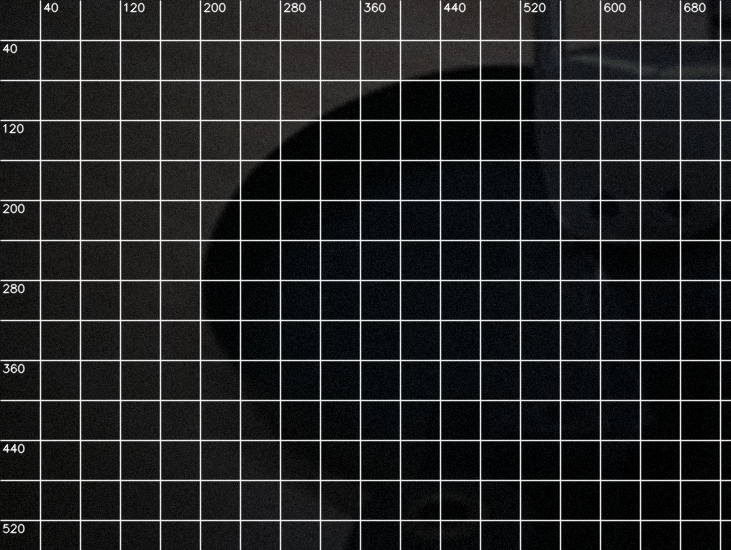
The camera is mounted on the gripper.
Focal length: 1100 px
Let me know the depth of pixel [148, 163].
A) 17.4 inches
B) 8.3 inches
A
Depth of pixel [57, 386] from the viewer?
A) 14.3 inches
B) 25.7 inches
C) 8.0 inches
A
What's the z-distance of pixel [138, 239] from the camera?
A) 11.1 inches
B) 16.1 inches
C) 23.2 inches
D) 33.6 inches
B
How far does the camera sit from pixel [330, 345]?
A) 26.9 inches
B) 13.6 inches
B
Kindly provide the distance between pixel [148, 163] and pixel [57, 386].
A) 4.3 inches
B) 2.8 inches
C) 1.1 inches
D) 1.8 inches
A
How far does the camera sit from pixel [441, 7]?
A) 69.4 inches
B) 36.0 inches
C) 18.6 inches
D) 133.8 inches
C
